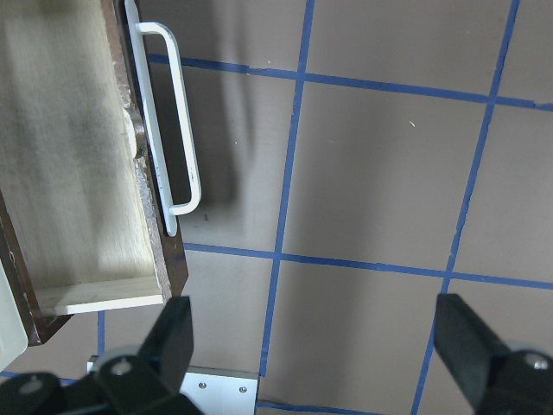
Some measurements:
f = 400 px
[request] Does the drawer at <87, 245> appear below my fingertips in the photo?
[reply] no
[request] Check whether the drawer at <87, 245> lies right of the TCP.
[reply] no
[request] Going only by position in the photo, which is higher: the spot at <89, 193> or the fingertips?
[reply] the spot at <89, 193>
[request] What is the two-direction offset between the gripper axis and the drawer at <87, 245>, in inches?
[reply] 8.6 in to the left / 2.2 in down
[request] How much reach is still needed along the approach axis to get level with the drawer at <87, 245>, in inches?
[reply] 9.7 in
